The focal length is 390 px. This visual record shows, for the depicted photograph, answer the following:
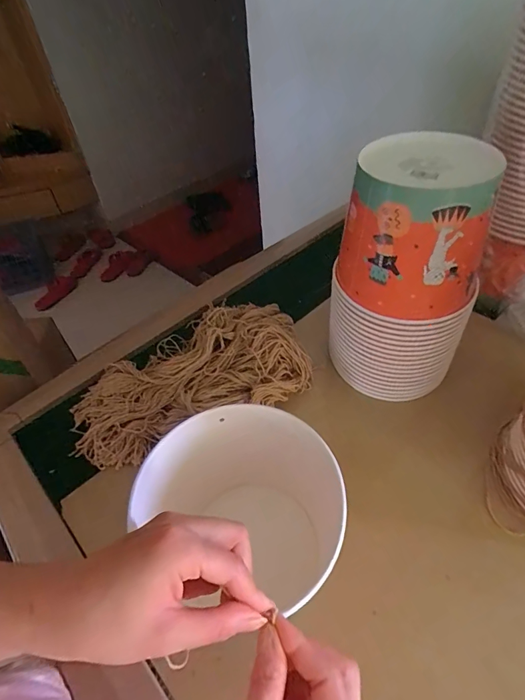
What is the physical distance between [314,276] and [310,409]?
304mm

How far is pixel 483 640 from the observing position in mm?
324

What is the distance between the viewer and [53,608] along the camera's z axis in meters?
0.206

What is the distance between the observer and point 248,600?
0.226 meters

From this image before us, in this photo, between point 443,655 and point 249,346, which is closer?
point 443,655

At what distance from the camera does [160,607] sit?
203 millimetres

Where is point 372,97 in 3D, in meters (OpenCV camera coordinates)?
(0.314, -0.721, 1.128)

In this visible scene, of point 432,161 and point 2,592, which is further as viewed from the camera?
point 432,161

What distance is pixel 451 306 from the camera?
39.9 cm

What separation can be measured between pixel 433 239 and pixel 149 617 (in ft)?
1.134

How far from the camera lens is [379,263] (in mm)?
383

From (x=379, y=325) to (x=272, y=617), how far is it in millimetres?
293

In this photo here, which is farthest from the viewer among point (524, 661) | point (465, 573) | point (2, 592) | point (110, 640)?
point (465, 573)

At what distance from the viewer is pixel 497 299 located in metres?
0.561

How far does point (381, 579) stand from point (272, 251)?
0.550 meters

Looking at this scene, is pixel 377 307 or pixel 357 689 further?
pixel 377 307

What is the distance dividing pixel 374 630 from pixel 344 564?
55mm

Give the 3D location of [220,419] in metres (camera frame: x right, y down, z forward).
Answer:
(-0.038, 0.063, 0.357)

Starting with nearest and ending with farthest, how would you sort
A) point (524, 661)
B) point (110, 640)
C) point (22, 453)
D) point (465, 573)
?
point (110, 640) < point (524, 661) < point (465, 573) < point (22, 453)

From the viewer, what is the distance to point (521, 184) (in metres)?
0.457

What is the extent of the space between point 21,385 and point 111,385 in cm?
21.6

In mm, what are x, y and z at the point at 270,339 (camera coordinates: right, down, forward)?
(11, -13, 501)

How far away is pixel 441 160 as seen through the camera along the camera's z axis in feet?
1.216
